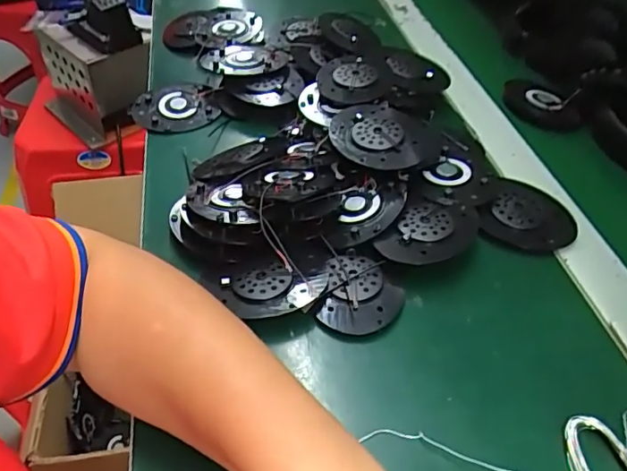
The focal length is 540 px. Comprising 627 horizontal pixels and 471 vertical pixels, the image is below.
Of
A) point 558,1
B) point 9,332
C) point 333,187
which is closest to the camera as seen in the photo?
point 9,332

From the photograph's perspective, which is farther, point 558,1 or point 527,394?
point 558,1

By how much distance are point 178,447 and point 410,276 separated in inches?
7.14

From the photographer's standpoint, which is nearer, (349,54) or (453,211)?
(453,211)

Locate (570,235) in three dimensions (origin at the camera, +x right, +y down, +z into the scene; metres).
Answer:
(0.188, 0.000, 0.405)

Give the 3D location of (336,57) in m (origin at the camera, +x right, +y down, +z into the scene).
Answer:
(0.022, -0.168, 0.510)

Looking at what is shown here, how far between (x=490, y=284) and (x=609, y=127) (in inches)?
9.44

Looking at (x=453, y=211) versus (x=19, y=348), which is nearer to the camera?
(x=19, y=348)

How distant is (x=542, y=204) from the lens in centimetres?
42.7

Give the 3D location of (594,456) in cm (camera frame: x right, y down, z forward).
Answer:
(14.7, 11.6, 29.0)

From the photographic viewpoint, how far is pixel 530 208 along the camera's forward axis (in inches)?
16.54

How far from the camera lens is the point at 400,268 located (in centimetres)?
36.7

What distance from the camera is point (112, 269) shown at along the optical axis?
0.920 ft

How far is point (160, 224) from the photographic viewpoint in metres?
0.446

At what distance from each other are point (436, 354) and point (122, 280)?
19.4cm

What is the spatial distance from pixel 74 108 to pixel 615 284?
2.829 feet

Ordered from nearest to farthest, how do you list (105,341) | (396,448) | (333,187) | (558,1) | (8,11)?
(105,341), (396,448), (333,187), (558,1), (8,11)

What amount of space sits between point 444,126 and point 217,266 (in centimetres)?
25.2

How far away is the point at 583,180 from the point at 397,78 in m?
0.212

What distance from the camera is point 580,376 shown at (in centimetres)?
32.3

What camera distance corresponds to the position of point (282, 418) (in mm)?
221

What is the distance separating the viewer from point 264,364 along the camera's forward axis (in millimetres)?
247

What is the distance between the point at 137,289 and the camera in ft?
0.885
